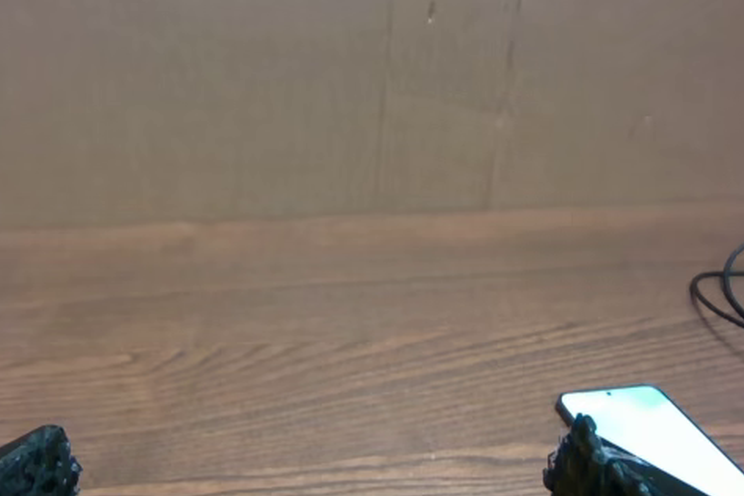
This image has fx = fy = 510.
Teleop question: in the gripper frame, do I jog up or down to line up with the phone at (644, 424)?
down
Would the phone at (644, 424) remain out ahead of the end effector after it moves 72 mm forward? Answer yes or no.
yes
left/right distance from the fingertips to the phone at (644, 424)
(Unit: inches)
8.1 in right
